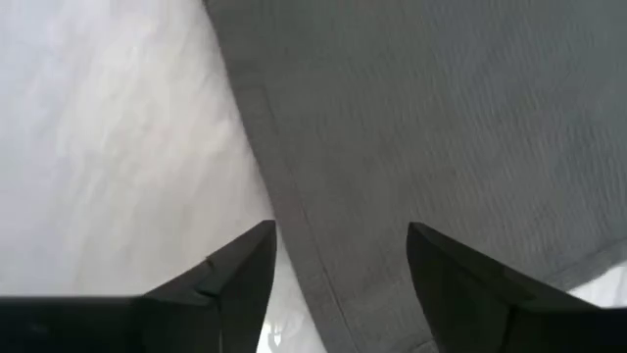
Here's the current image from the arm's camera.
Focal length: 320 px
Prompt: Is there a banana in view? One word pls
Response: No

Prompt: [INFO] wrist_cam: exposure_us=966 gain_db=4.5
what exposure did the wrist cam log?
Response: The wrist cam logged an exposure of 966 us.

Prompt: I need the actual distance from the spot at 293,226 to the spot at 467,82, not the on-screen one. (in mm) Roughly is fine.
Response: 124

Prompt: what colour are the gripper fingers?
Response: black

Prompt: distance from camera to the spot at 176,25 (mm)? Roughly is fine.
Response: 145

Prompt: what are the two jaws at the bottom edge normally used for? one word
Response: Gripping

